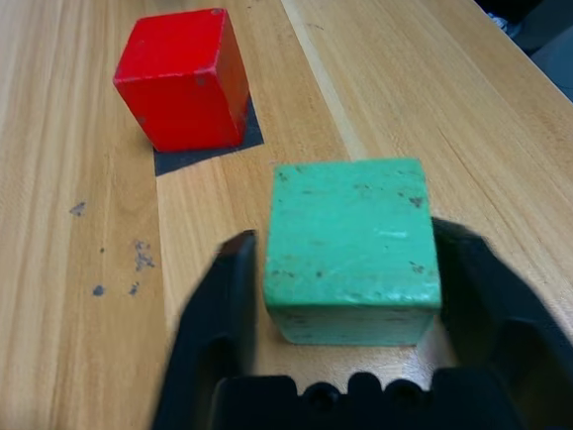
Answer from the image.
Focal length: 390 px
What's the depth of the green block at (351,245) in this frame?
93 millimeters, roughly.
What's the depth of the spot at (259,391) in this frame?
63 millimeters, roughly.
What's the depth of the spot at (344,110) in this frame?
173 millimeters, roughly.
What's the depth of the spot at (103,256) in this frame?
153 millimeters, roughly.
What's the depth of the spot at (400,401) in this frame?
62 millimeters, roughly.
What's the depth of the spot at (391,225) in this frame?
94 millimeters, roughly.
